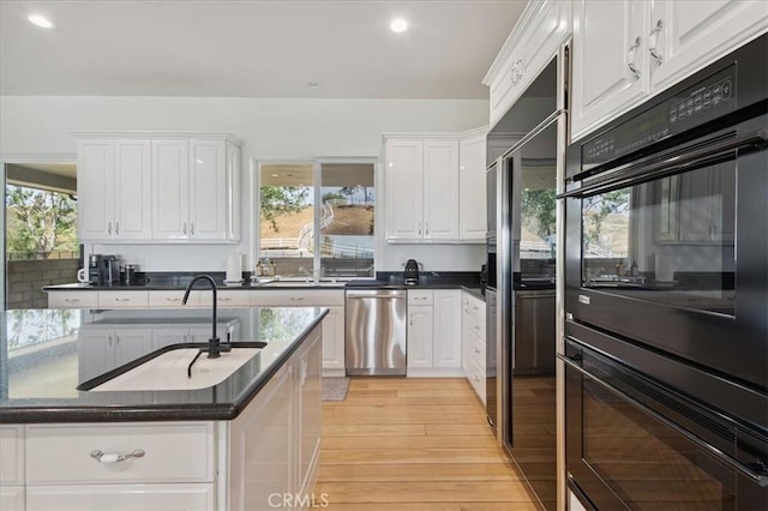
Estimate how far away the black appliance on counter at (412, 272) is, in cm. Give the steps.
Endpoints: (411, 258), (410, 285)
Real size: about 28.4 cm
Size in pixels = sqrt((411 - 410)^2 + (285 - 258)^2) = 27 px
Focal length: about 400 px
Distance from the camera = focal length * real size / size in pixels = 400 * 28.4 / 27 = 420.7 cm
